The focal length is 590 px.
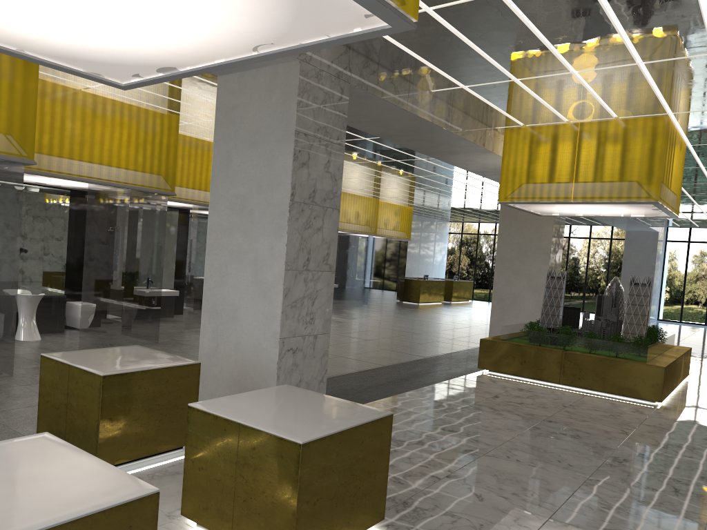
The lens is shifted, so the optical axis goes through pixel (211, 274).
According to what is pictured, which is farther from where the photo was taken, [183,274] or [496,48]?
[183,274]

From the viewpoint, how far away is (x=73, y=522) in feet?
10.1

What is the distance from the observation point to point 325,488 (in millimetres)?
4890

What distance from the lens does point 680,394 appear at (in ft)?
44.6

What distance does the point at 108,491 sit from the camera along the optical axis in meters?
3.44

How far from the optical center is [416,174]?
22.2 m

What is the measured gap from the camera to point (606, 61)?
9043 millimetres

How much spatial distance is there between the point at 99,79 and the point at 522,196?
11503 millimetres

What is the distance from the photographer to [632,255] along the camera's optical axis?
116 feet

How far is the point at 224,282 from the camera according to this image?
933cm

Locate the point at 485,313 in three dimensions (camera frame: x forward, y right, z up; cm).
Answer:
(3278, 1531, -221)

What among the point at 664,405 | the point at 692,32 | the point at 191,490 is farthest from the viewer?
the point at 664,405

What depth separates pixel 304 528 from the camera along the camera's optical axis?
4.70 metres

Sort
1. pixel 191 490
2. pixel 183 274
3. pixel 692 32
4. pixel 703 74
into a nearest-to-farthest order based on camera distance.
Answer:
pixel 191 490 < pixel 692 32 < pixel 703 74 < pixel 183 274

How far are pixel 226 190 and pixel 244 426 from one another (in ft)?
16.6

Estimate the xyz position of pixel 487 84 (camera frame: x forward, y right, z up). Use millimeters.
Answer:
(10634, 5008, 3420)

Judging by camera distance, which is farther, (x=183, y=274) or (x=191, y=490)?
(x=183, y=274)

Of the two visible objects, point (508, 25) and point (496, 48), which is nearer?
point (508, 25)

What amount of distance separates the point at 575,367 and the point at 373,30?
39.8ft

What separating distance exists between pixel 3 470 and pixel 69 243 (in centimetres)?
1330

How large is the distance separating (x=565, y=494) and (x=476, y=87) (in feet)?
23.7

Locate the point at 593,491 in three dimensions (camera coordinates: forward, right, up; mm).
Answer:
(7118, 4618, -2631)

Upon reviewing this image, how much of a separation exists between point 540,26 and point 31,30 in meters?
6.94
